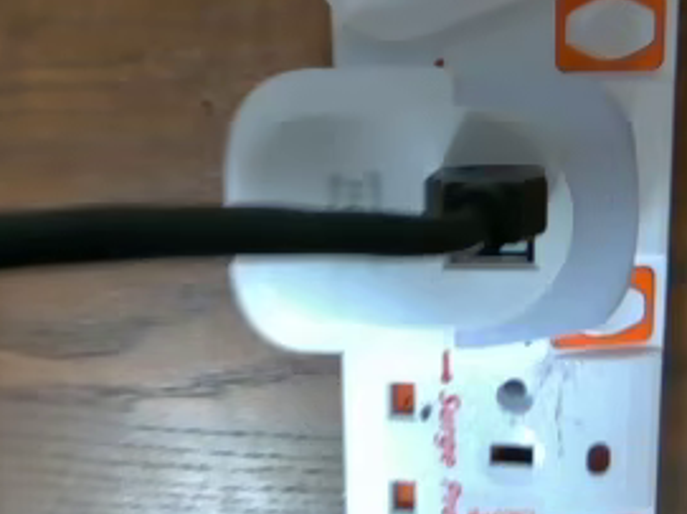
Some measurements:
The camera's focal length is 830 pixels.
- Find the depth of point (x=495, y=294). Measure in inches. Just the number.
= 5.4
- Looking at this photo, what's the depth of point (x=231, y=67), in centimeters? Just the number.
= 19.5
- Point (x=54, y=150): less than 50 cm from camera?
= Yes
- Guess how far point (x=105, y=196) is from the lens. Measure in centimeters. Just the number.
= 20.5
